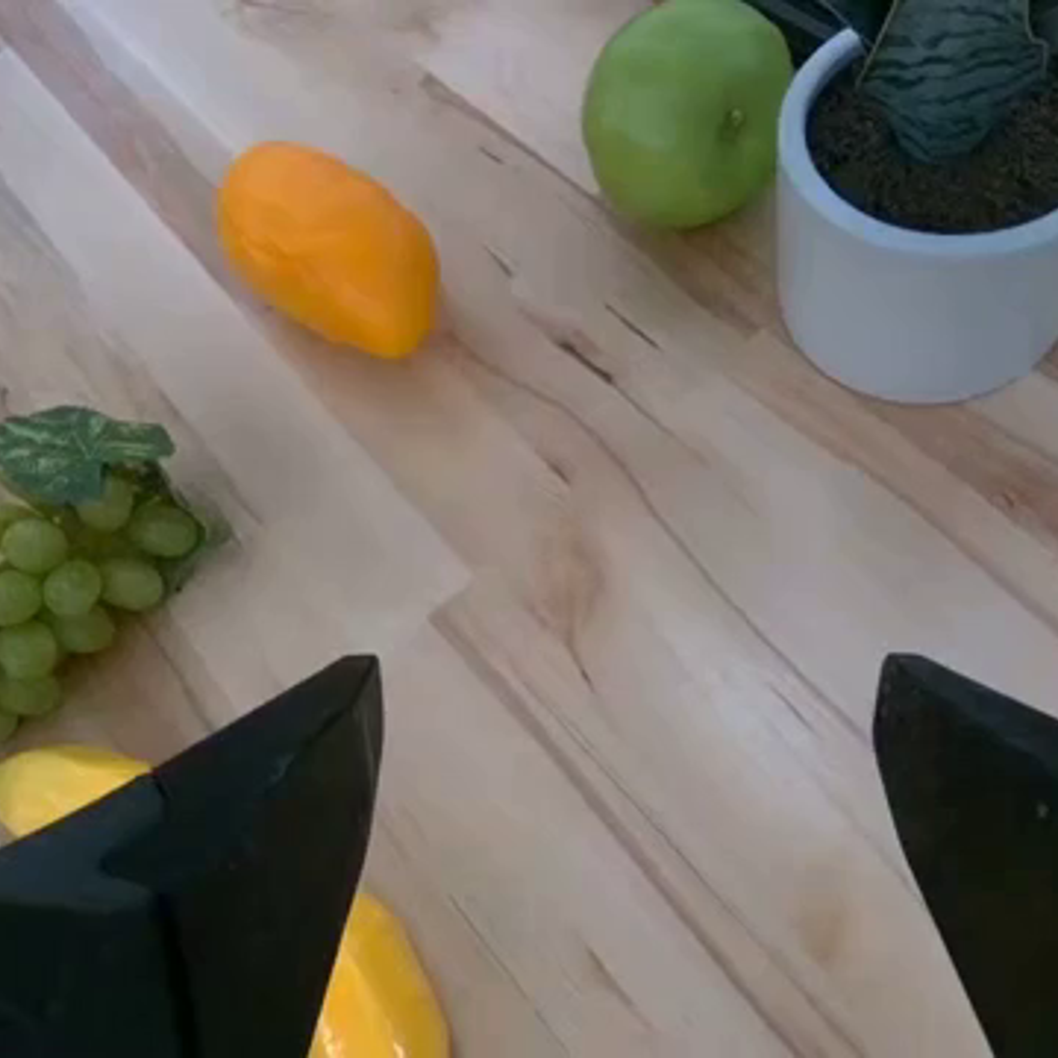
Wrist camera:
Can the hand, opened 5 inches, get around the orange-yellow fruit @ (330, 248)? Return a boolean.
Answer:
true
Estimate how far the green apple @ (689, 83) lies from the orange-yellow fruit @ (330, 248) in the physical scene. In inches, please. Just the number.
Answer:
5.0
